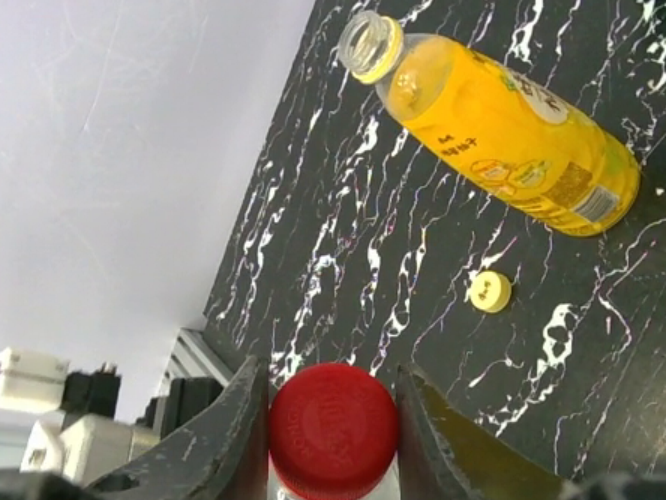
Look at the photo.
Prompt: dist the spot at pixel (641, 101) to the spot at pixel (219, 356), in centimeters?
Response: 57.7 cm

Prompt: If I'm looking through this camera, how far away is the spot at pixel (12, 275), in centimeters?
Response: 75.9 cm

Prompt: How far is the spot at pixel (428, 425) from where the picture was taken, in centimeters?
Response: 9.8 cm

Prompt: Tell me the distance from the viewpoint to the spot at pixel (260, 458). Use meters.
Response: 0.113 m

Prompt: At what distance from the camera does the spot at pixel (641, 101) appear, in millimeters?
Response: 394 mm

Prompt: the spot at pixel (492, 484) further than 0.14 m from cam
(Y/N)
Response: N

